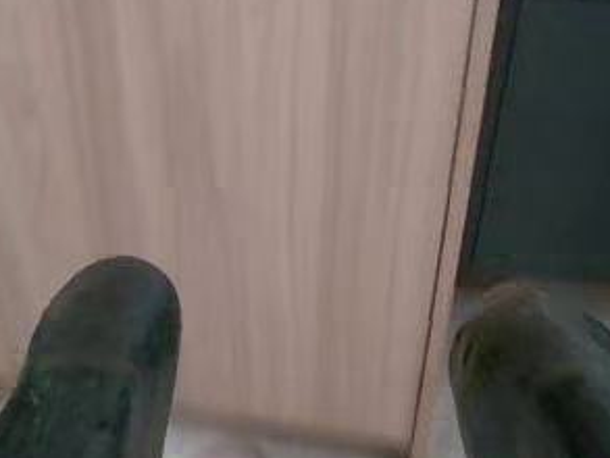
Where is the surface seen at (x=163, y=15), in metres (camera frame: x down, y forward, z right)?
(-0.171, 0.691, -0.115)

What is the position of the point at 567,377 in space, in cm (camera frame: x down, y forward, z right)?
(1.4, 7.9, 2.4)

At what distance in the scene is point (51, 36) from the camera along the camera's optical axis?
0.721 meters

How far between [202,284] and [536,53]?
39.4cm

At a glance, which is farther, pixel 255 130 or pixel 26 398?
pixel 255 130

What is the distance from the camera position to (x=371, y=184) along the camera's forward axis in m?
0.751

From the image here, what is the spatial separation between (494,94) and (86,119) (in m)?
0.400

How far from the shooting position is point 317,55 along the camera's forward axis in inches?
27.08

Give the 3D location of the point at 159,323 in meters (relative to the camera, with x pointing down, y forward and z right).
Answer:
(0.011, 0.096, -0.017)

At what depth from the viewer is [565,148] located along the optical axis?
889 millimetres

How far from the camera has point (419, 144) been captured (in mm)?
719

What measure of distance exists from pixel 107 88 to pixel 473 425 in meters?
0.685

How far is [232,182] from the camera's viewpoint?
0.775m

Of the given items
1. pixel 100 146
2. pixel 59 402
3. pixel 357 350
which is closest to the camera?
pixel 59 402

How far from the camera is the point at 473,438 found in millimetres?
101

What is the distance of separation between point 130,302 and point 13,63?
710 mm

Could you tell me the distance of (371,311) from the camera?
835 mm

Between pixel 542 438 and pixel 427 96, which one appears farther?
pixel 427 96

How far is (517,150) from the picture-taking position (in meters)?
0.898

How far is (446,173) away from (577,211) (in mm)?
262

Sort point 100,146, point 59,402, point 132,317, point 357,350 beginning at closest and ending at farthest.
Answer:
1. point 59,402
2. point 132,317
3. point 100,146
4. point 357,350

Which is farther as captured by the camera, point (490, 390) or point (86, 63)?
point (86, 63)

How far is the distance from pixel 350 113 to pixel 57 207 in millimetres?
315
